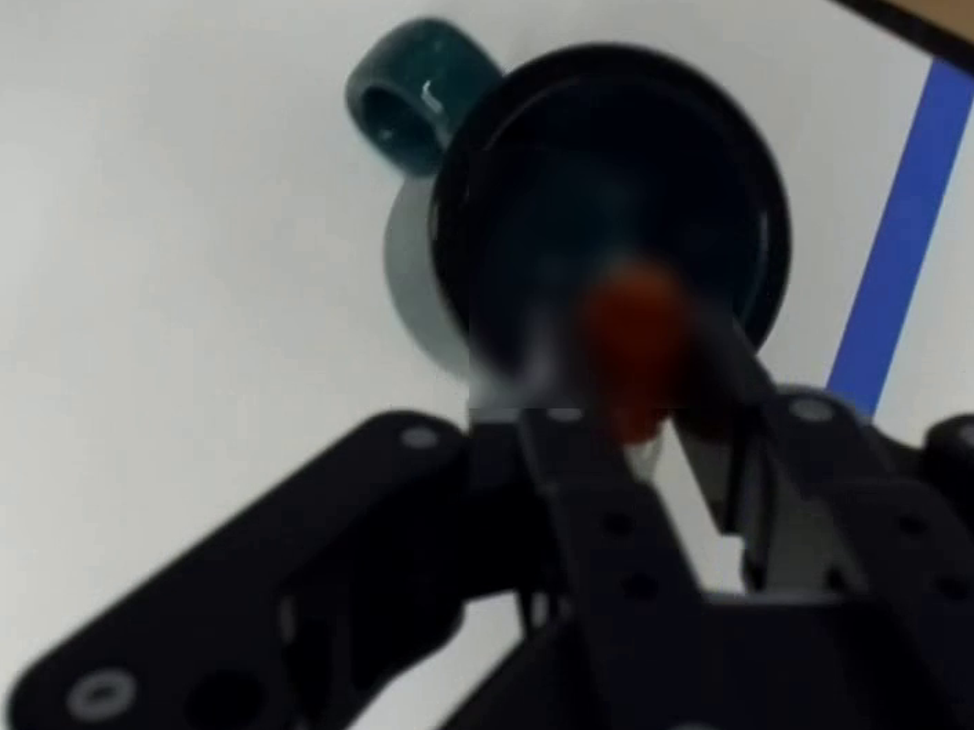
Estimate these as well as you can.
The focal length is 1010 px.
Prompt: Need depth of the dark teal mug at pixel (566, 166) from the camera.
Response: 9.9 inches

